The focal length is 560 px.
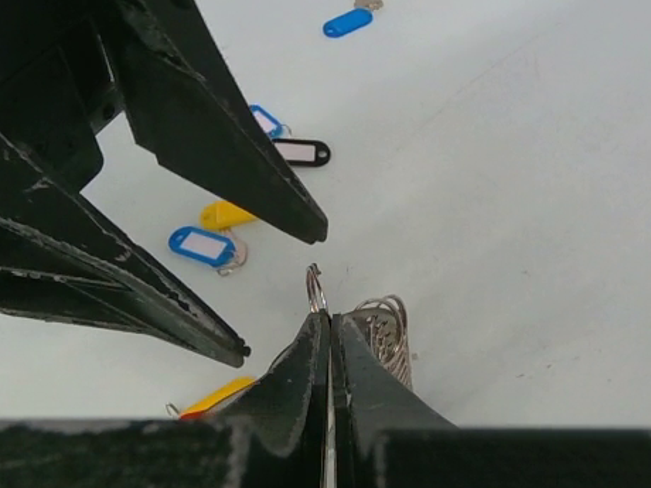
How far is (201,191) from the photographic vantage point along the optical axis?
0.397 meters

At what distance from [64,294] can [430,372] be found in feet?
0.649

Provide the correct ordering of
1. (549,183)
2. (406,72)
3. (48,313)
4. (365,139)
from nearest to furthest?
(48,313), (549,183), (365,139), (406,72)

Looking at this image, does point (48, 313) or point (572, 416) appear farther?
point (572, 416)

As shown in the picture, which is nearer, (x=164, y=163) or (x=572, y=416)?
(x=164, y=163)

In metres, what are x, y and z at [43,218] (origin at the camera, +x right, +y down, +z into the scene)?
(-0.061, -0.005, 0.121)

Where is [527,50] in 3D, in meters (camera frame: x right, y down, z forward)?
(0.165, -0.158, 0.452)

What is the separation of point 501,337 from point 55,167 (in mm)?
237

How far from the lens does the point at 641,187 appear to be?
0.356m

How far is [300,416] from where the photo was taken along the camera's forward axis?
0.080 m

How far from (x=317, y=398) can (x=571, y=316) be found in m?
0.260

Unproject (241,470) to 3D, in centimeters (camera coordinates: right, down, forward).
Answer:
(-0.6, 1.5, 3.6)

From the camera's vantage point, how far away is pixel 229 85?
6.13 inches

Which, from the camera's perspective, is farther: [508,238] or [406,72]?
[406,72]

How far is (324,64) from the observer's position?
1.539ft

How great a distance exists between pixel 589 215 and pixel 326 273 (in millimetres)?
171

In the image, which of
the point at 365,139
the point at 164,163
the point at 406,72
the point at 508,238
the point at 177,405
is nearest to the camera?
the point at 164,163

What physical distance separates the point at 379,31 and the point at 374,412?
1.509 feet

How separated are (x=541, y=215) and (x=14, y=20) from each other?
11.98 inches

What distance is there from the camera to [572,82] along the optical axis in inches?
16.62

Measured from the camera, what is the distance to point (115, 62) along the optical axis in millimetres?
165

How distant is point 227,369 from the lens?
31.0 centimetres

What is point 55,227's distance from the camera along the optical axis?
0.401 feet
